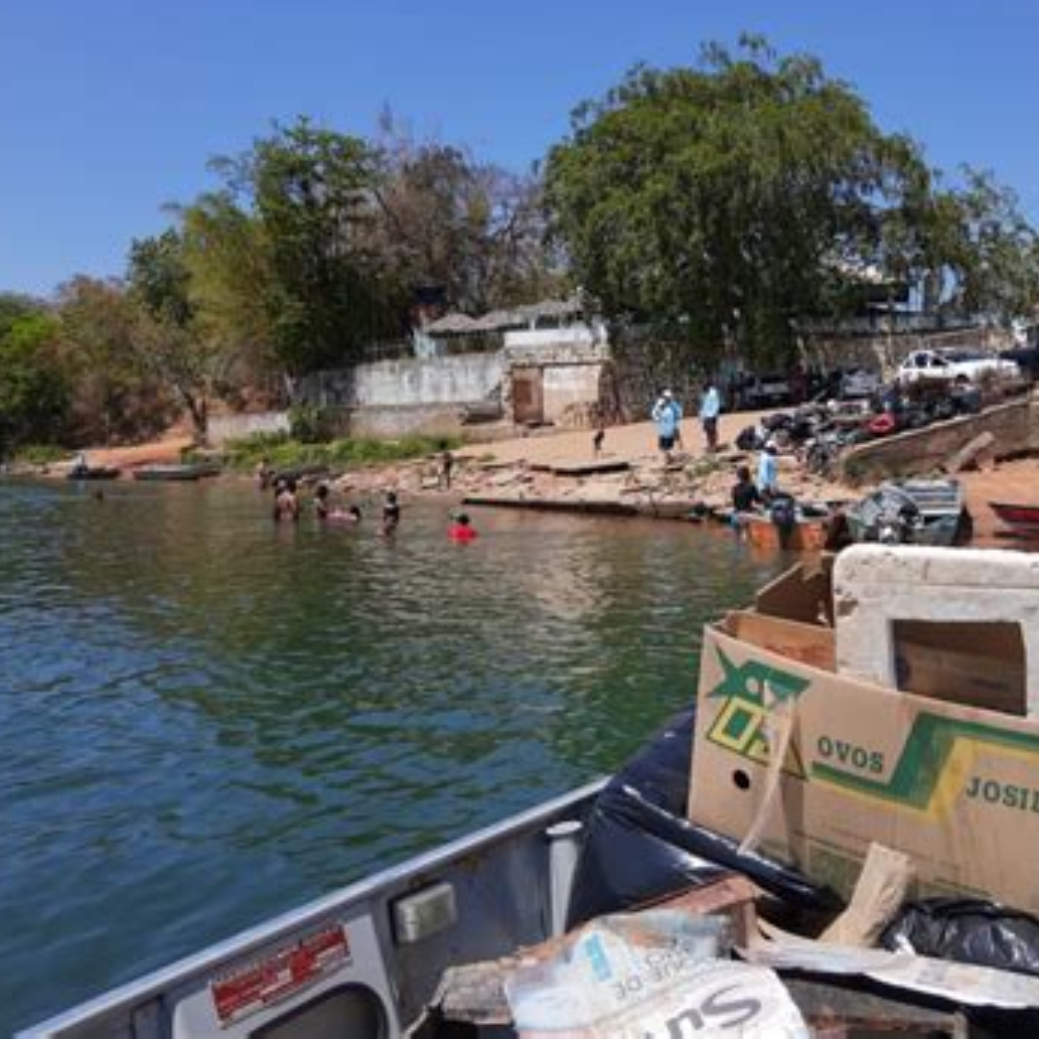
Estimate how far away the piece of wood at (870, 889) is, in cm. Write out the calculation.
Edge pixels: (899, 851), (847, 946)
Physical size ≈ 32.3 cm
Size in pixels = √((899 - 847)² + (946 - 851)²) = 108 px
Focal length ≈ 1290 px
Distance = focal length × physical size / size in pixels = 1290 × 32.3 / 108 = 385.8 cm
